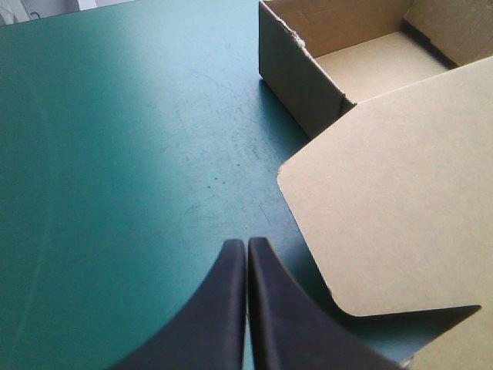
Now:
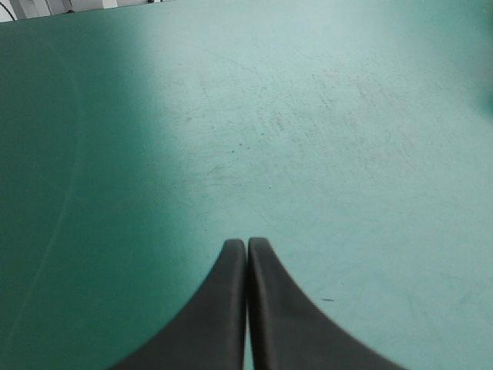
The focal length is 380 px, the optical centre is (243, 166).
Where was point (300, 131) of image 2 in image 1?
[276, 160]
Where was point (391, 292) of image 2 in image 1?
hidden
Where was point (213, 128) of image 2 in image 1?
[188, 159]
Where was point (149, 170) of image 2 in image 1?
[124, 213]
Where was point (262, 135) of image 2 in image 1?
[237, 166]
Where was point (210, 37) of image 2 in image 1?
[182, 46]
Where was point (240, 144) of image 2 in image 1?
[216, 178]
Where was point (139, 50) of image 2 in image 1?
[108, 65]
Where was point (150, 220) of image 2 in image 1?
[127, 272]
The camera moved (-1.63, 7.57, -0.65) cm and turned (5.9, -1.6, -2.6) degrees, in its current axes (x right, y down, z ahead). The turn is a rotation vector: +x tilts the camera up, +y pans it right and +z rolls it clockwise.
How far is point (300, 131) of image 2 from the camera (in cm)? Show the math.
Match in image 1: (276, 160)
Lens distortion: small
Without the rotation = (276, 160) rotated by (-5.9, 1.6, 2.6) degrees = (286, 201)
Shift in y = 201 - 131 = 70 px
Pixels from centre = 201 - 166 = 35 px
Depth = (focal length * move down - pixels from centre * move ahead) / shift = (380 * 7.57 - 35 * (-0.65)) / 70 = (2876.6 - (-22.75)) / 70 = 2899.35 / 70 = 41.4 cm
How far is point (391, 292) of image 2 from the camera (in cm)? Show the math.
Match in image 1: hidden, so can't triangulate
Depth by eye ≈ 28.4 cm
